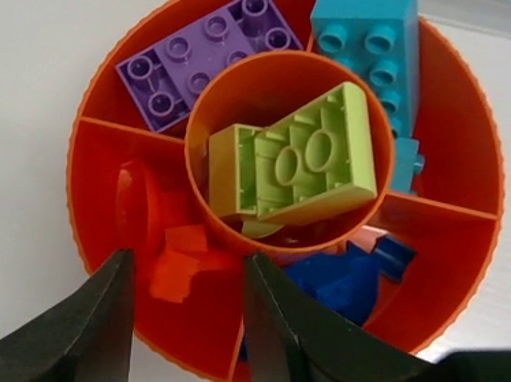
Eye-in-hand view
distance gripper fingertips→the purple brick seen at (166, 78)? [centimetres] 8.1
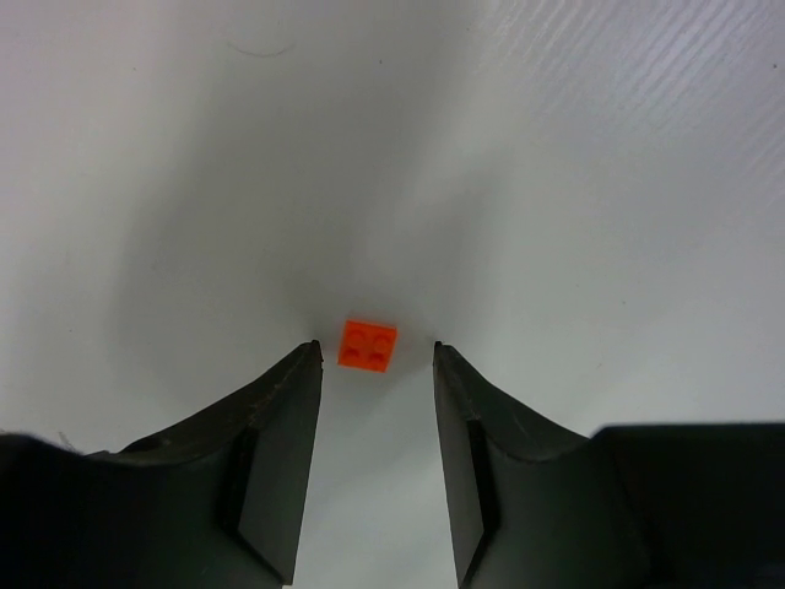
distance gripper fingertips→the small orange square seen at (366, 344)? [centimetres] 0.5
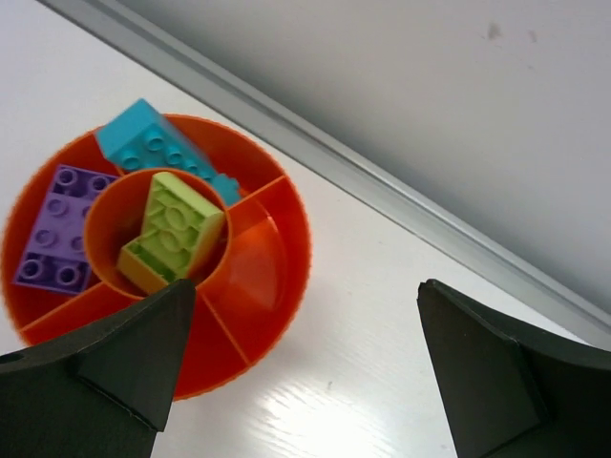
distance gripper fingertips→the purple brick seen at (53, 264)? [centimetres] 12.5
